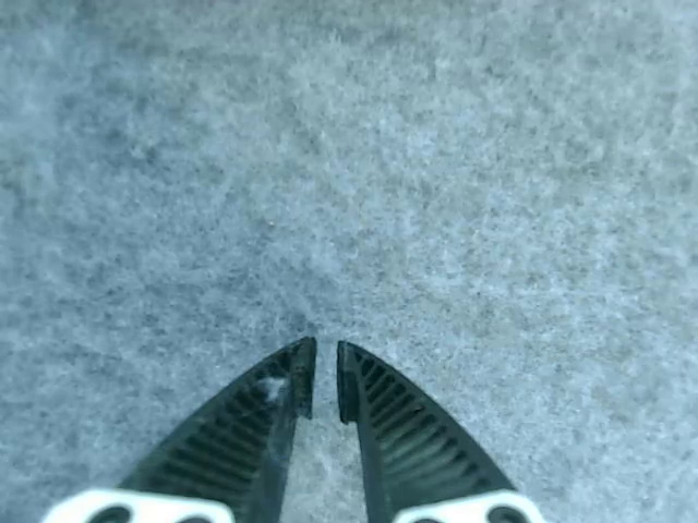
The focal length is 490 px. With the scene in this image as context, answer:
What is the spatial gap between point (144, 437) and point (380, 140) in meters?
0.102

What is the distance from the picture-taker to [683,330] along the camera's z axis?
0.475ft

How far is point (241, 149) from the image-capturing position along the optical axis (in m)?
0.137

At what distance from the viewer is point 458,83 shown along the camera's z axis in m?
0.146

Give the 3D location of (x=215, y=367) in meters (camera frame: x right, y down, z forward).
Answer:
(-0.039, 0.028, 0.130)

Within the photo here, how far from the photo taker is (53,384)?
0.126 metres

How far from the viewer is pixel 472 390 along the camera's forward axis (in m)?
0.137

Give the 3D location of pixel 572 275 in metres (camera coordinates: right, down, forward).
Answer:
(0.061, 0.004, 0.143)

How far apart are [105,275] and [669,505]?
16.8 cm

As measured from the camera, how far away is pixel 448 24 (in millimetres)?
148

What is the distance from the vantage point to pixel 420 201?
141 millimetres

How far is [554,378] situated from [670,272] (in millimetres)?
48

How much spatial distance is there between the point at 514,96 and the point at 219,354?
0.113m

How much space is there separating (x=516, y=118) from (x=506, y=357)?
0.070m

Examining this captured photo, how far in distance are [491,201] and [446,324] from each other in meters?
0.038

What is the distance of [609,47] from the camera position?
0.500ft

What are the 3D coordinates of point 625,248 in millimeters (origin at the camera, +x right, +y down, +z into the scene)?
(78, -4, 146)

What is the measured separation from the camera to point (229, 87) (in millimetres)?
139
